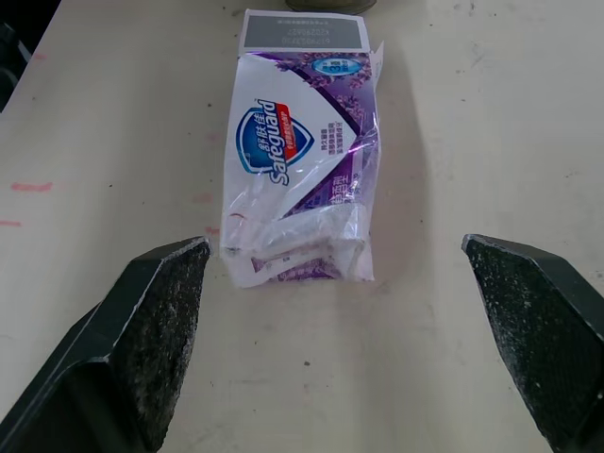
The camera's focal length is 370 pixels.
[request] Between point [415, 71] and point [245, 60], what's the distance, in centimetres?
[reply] Best guess: 9.6cm.
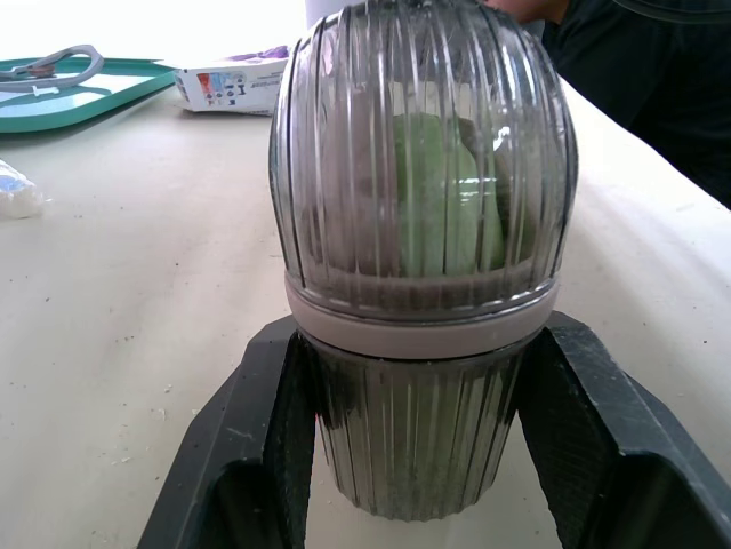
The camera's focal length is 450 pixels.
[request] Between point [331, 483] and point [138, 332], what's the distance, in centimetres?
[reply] Best guess: 10.2cm.
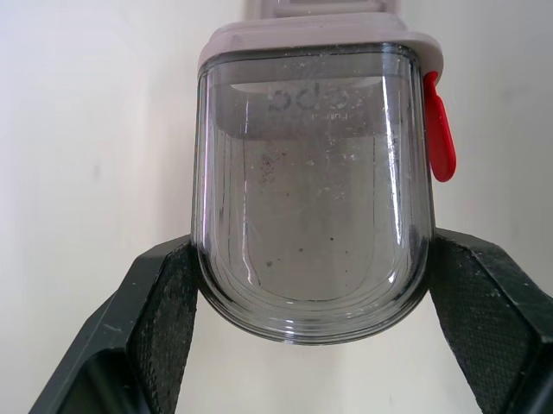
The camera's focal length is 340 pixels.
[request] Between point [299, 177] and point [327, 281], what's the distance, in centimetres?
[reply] Best guess: 2.8cm.
